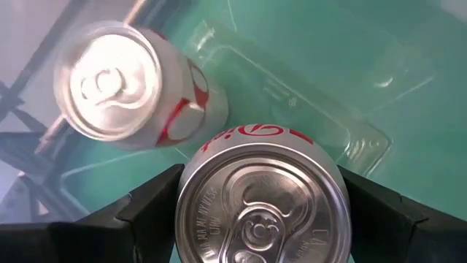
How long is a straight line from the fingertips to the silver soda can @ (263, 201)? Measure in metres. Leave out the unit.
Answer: 0.031
